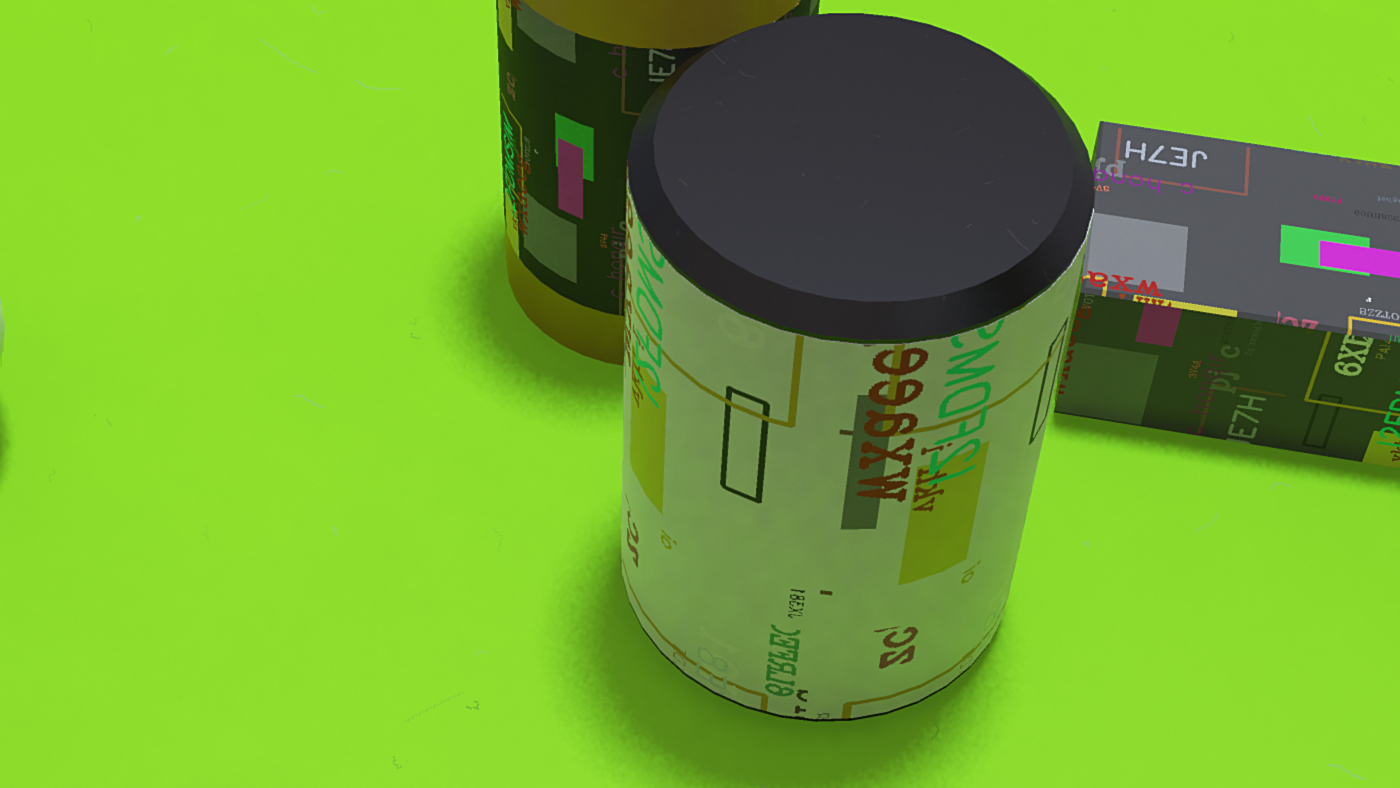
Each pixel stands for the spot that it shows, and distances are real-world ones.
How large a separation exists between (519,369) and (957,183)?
144mm

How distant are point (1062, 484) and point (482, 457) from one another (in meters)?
0.115

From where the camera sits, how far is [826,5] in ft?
1.868

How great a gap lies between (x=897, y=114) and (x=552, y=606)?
12.5cm

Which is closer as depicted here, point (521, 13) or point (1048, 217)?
point (1048, 217)

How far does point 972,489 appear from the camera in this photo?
15.40 inches

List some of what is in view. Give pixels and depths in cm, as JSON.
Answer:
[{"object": "can", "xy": [840, 355], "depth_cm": 35.8}]

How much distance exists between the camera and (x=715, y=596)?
1.355ft

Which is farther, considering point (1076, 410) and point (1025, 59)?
point (1025, 59)

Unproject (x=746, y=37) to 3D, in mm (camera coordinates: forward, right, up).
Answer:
(393, 8, 58)

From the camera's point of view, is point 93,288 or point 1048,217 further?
point 93,288

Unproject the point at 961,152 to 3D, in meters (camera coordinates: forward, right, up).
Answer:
(0.376, 0.041, 0.038)

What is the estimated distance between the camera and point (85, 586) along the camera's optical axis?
45.1 cm

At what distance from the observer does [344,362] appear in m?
0.490

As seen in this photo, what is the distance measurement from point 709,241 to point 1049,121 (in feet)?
0.202

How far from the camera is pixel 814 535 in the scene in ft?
1.282

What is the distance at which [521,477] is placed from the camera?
0.472 meters

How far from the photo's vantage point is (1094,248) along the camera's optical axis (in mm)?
467
